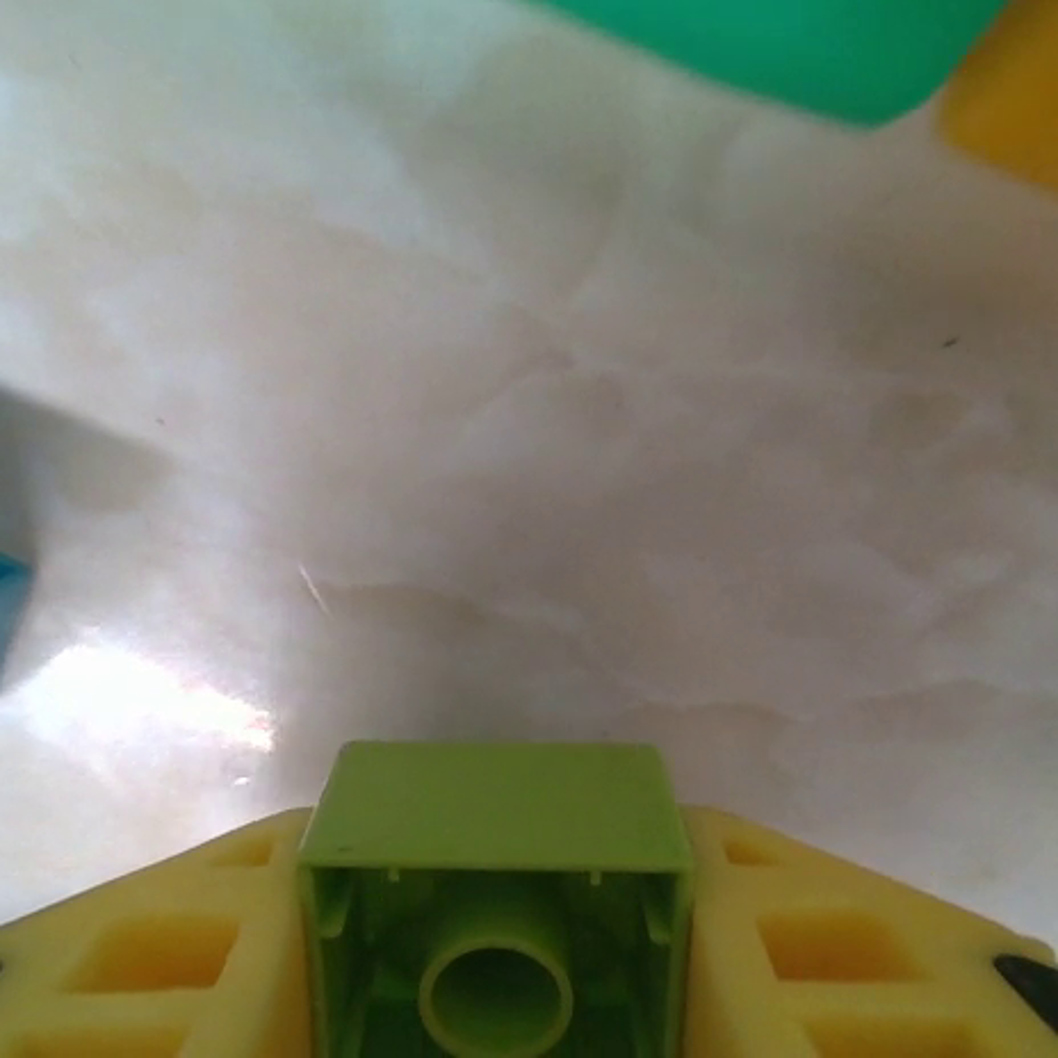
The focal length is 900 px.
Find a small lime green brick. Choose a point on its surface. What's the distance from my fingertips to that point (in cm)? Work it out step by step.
Where the fingertips would meet: pixel (498, 859), depth ≈ 9.3 cm
Small lime green brick: pixel (495, 888), depth ≈ 8.1 cm
Ahead = object depth − fingertip depth = 8.1 − 9.3 = -1.2 cm
Right of the fingertips ≈ 0.0 cm
Down from the fingertips ≈ -0.2 cm
Total distance = √(ahead² + right² + down²) = √((-1.2)² + 0.0² + (-0.2)²) = 1.2 cm
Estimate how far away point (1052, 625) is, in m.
0.102
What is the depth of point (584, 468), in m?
0.099
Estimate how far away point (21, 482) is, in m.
0.102
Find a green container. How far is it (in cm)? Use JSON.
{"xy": [744, 33], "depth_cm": 8.7}
